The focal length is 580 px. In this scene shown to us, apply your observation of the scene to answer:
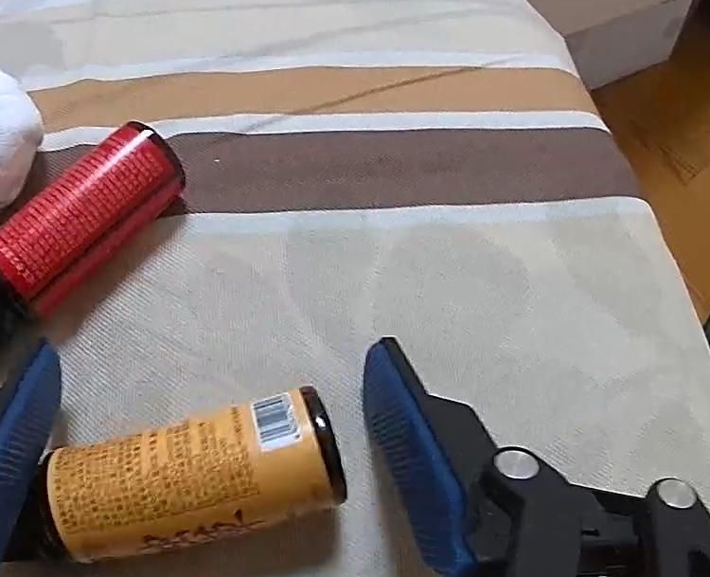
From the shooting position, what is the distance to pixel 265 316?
0.134 m

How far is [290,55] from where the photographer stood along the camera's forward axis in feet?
0.606

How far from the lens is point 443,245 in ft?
0.495

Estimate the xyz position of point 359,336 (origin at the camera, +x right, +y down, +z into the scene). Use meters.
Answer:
(0.001, 0.011, 0.135)

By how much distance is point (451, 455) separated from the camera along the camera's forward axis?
0.289ft

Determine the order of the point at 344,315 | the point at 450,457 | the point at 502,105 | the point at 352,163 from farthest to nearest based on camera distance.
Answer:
the point at 502,105
the point at 352,163
the point at 344,315
the point at 450,457

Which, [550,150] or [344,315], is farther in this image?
[550,150]

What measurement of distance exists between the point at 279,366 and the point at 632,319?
95mm

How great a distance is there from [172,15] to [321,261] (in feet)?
0.393

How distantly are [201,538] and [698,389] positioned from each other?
0.421 feet

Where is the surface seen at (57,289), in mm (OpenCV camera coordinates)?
(-65, 1, 117)

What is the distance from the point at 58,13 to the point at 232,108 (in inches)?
3.81

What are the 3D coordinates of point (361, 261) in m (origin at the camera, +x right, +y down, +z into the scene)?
(0.002, -0.006, 0.145)

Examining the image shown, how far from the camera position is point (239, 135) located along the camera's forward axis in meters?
0.162

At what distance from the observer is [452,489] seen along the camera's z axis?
8.1 cm

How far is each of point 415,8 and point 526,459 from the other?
0.599 ft

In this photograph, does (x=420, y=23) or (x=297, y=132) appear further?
(x=420, y=23)

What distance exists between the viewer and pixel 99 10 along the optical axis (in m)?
0.192

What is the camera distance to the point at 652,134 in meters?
1.140

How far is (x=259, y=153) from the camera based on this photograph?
0.523 ft

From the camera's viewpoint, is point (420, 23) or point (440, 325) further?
point (420, 23)

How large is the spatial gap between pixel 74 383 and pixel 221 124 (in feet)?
0.286

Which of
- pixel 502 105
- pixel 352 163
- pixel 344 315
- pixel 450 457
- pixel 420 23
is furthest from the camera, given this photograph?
pixel 420 23
